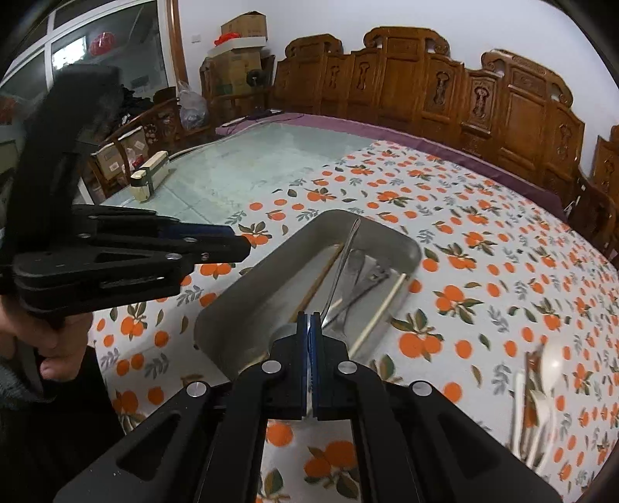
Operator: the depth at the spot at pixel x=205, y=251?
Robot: 13.1cm
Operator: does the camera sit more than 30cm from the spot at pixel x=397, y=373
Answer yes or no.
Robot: no
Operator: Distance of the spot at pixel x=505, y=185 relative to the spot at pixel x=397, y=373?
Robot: 95.2cm
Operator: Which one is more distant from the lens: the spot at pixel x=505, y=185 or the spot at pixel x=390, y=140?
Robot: the spot at pixel x=390, y=140
